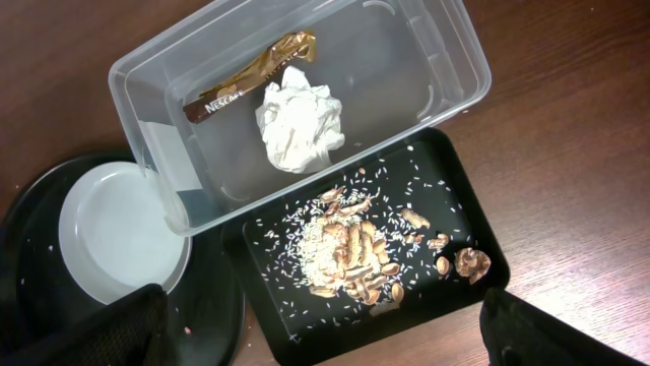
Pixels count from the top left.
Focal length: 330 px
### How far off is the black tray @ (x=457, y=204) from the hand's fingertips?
Around 315 mm to the black tray @ (x=457, y=204).

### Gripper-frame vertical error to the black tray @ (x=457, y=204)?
Go 105 mm down.

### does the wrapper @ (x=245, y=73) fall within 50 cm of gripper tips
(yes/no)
Yes

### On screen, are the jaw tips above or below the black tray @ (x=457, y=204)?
The jaw tips appear below the black tray @ (x=457, y=204) in the image.

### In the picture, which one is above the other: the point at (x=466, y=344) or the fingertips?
In the picture, the fingertips are above the point at (x=466, y=344).

